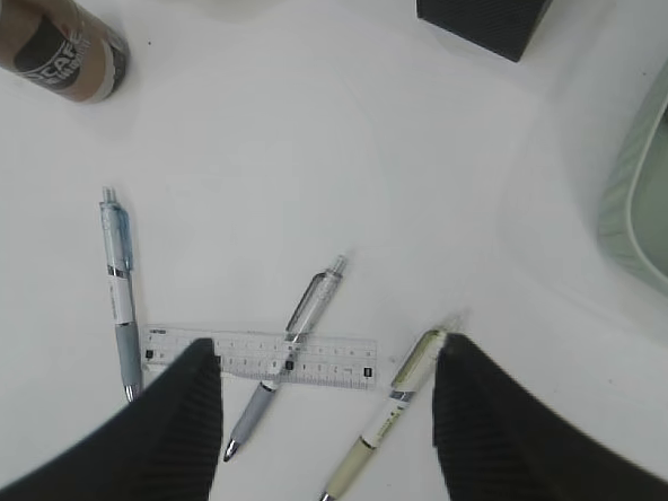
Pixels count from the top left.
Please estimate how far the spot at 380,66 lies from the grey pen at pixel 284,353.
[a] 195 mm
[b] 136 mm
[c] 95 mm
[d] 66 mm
[a]
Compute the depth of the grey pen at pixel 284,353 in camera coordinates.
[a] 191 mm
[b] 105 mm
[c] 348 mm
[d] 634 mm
[c]
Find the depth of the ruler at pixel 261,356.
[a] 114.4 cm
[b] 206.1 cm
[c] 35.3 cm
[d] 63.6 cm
[c]
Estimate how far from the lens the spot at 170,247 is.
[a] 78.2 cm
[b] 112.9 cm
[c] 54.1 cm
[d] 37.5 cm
[d]
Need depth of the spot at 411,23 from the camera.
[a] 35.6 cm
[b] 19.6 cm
[a]
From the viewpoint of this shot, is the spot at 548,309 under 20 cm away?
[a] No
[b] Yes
[a]
